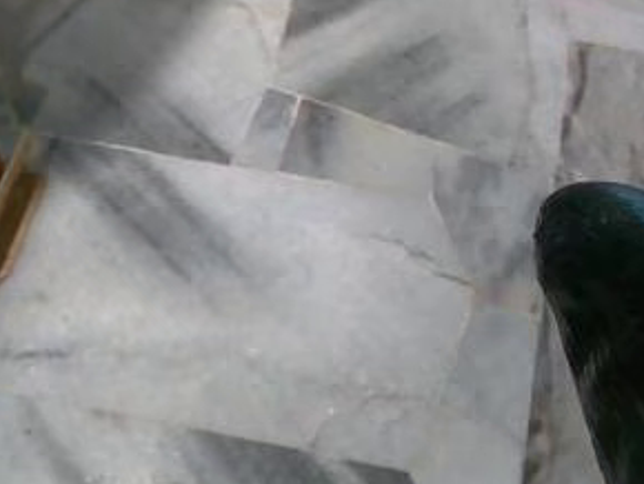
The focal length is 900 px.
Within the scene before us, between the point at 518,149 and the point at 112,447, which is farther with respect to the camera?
the point at 518,149

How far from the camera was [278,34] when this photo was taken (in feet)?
3.778

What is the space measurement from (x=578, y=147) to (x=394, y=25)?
28.0cm

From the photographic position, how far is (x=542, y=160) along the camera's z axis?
3.566 ft

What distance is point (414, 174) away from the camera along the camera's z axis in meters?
1.047

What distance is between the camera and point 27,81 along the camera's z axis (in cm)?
105.0

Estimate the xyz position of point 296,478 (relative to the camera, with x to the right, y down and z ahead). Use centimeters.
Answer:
(-2.5, 21.1, 83.5)

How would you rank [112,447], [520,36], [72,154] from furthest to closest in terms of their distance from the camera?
[520,36]
[72,154]
[112,447]

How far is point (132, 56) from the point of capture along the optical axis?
1097mm

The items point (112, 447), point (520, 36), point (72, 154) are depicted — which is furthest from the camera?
point (520, 36)

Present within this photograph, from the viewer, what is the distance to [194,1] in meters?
1.168

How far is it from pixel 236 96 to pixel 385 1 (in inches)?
10.85

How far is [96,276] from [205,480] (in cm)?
23.6

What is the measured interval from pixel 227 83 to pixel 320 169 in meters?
0.170

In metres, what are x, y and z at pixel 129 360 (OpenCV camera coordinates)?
(-0.186, 0.115, 0.868)

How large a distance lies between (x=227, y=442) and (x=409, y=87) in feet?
1.672

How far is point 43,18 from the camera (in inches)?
43.86

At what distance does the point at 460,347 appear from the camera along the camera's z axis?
932 millimetres

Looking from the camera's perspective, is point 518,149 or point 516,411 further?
point 518,149

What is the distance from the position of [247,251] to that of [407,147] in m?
0.243

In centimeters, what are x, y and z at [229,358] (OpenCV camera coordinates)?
(-9.1, 11.3, 88.6)

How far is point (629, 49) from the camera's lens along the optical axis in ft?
4.000

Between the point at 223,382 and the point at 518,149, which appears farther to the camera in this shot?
the point at 518,149
